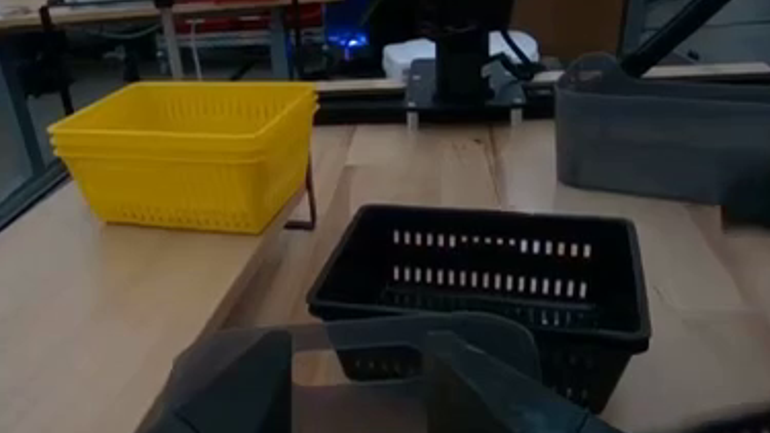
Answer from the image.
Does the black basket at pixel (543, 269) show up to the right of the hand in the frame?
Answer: Yes
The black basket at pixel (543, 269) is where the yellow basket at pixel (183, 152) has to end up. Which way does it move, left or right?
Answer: Right
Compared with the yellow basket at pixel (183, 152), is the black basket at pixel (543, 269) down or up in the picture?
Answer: Down
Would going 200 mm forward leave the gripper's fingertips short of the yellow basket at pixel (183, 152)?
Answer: Yes
